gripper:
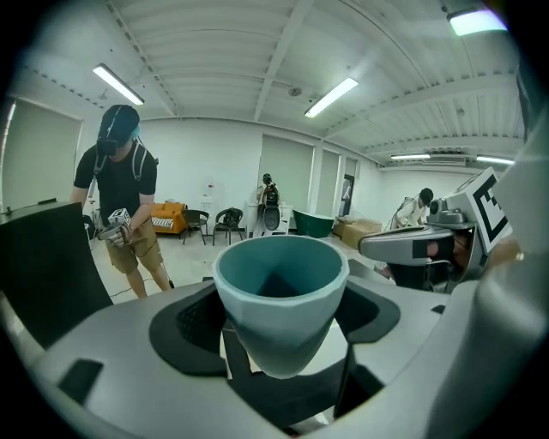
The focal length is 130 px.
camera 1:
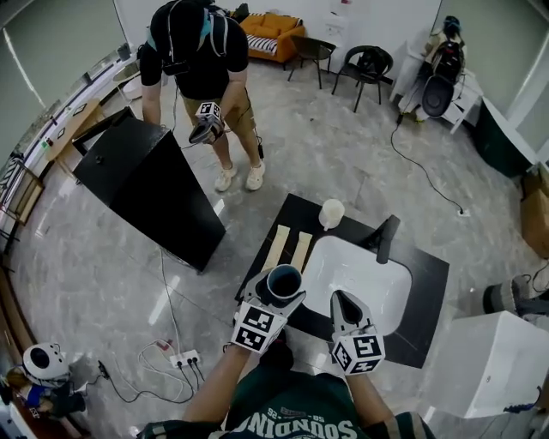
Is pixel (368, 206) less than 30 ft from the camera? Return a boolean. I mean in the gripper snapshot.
true

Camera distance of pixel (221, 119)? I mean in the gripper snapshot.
Around 8 ft.

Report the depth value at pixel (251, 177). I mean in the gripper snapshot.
Maybe 9 ft.

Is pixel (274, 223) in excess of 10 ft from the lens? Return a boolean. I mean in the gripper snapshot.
false

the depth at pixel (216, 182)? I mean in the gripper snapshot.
Close to 9 ft.

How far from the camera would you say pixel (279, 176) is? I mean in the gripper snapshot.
About 10 ft.

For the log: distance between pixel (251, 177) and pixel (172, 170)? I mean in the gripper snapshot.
~6 ft

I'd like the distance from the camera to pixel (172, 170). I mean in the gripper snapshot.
Pixel (172, 170) sits about 7 ft away.

